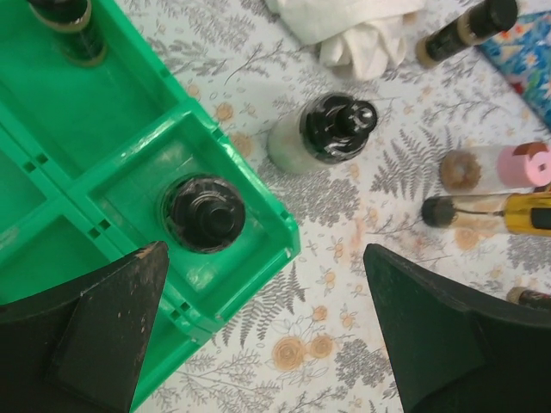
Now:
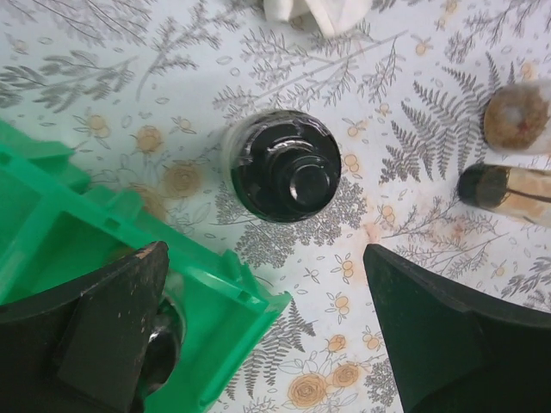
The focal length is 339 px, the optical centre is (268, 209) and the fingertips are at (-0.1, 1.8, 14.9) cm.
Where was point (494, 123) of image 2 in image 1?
[448, 170]
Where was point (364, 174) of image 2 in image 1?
[361, 180]
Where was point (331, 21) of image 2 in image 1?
[362, 70]
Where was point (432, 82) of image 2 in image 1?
[411, 133]
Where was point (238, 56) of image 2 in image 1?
[296, 79]
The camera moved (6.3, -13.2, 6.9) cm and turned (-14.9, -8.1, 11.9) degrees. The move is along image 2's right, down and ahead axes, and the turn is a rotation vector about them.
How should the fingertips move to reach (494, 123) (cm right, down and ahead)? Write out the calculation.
Match in image 1: (448, 170)
Lens distortion: small
Corrected for the turn = (448, 170) rotated by (14.9, 8.1, -11.9) degrees = (510, 17)
Shift in y = 17 - 123 = -106 px
Pixels from centre = 17 - 209 = -192 px
Depth = (focal length * move down - pixels from centre * move ahead) / shift = (339 * (-13.2) - (-192) * 6.9) / (-106) = (-4474.8 - (-1324.8)) / (-106) = -3150 / (-106) = 29.7 cm
Right of the camera: about 20.1 cm
Down from the camera: about -7.7 cm
Offset = (right, down, depth) - fingertips = (20.1, -7.7, 29.7) - (-0.1, 1.8, 14.9) = (20.2, -9.5, 14.8) cm
Between the fingers? no
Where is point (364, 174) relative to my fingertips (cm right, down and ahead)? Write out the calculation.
Match in image 1: (361, 180)
Lens distortion: small
Corrected for the turn = (361, 180) rotated by (14.9, 8.1, -11.9) degrees = (404, 57)
Shift in y = 57 - 174 = -117 px
Pixels from centre = 57 - 209 = -152 px
Depth = (focal length * move down - pixels from centre * move ahead) / shift = (339 * (-13.2) - (-152) * 6.9) / (-117) = (-4474.8 - (-1048.8)) / (-117) = -3426 / (-117) = 29.3 cm
Right of the camera = (x - centre x) * depth / focal length = (364 - 268) * 29.3 / 339 = 8.3 cm
Down from the camera = (y - centre y) * depth / focal length = (174 - 209) * 29.3 / 339 = -3.0 cm
Offset = (right, down, depth) - fingertips = (8.3, -3.0, 29.3) - (-0.1, 1.8, 14.9) = (8.4, -4.8, 14.4) cm
Between the fingers? no
